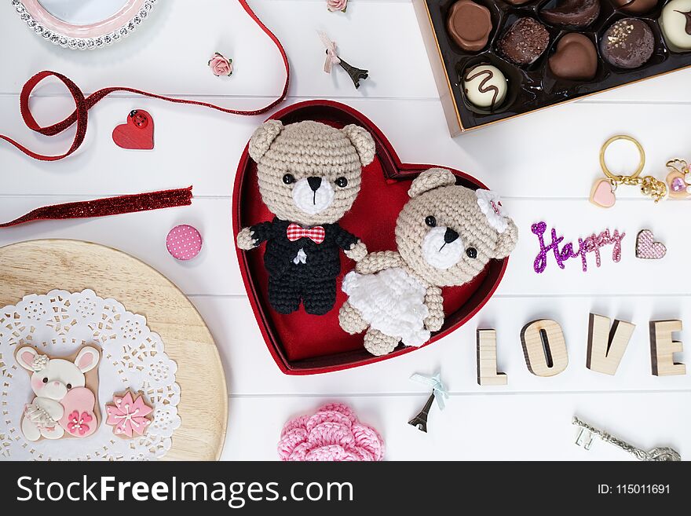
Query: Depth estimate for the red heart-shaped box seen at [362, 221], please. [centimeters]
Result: 44.5cm from the camera.
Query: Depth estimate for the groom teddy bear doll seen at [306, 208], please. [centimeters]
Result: 38.6cm from the camera.
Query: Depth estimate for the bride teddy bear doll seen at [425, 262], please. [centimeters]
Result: 40.0cm from the camera.
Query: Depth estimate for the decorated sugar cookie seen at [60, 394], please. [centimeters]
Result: 43.7cm from the camera.
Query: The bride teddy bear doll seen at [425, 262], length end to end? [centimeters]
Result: around 11.6cm
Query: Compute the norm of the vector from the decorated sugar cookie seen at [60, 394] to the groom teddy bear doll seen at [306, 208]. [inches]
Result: Estimated: 8.0in.
